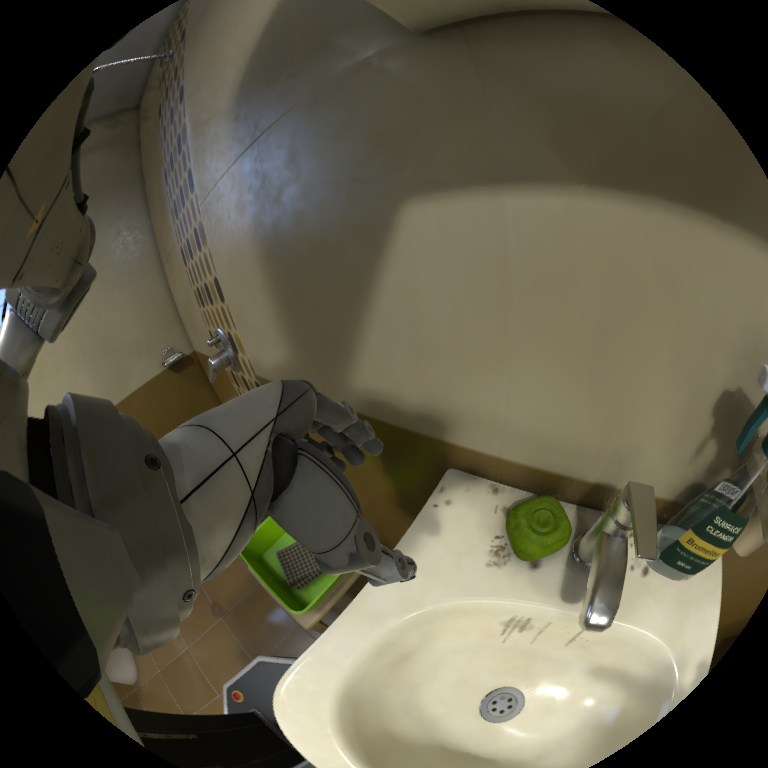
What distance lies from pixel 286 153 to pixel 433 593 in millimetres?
534

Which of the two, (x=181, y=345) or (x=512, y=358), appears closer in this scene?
(x=512, y=358)

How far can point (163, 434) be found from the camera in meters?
0.98

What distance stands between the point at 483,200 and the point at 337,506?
0.719 ft

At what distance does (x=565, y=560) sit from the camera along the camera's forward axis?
197 millimetres

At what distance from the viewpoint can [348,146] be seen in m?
0.18

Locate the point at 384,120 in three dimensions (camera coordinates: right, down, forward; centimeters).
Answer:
(0.0, -23.5, 14.9)

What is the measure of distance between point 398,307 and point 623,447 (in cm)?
28.1

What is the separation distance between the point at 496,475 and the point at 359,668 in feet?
0.95

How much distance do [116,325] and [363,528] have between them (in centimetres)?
135.8

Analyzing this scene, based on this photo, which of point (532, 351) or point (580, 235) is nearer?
point (580, 235)

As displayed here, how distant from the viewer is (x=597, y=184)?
0.10 m

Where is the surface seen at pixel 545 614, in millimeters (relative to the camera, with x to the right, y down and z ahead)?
(167, 238, 158)

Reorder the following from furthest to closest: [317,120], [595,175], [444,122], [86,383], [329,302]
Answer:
[86,383]
[329,302]
[317,120]
[444,122]
[595,175]

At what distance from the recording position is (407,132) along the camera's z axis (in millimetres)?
149

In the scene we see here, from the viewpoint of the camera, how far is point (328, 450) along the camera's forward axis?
205 mm

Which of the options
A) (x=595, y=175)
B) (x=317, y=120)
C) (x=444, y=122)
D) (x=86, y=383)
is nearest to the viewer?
(x=595, y=175)

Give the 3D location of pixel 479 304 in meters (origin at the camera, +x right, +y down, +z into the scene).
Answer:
(0.084, -0.070, 0.212)

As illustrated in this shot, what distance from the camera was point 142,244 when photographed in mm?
703

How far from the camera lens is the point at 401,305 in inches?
10.32

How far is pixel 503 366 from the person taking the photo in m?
0.23

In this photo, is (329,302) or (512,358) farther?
(329,302)

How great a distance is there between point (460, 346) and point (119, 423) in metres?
0.25
